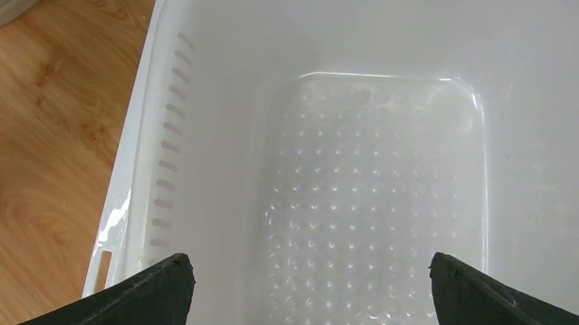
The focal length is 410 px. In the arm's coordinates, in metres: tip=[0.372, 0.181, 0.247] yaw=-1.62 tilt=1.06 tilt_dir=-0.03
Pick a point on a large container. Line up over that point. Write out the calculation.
Large container: pixel (382, 128)
Going straight down, the gripper lands at: (316, 281)
Offset right in the picture ≈ 0.063 m
Offset up in the picture ≈ 0.142 m
Picture right, in the arm's axes = (cos(yaw), sin(yaw)) = (cos(-1.62), sin(-1.62)) = (-0.049, -0.999)
Picture up, in the arm's axes = (-sin(yaw), cos(yaw)) = (0.999, -0.049)
Move = offset right · picture right + offset up · picture up = 0.063 · (-0.049, -0.999) + 0.142 · (0.999, -0.049) = (0.139, -0.070) m
Goal = tip + move = (0.372, 0.181) + (0.139, -0.070) = (0.511, 0.111) m
Length of the move = √(0.139² + (-0.070)²) = 0.156 m
Lined up before the move (within 0.02 m)? 0.156 ≥ 0.02, so no
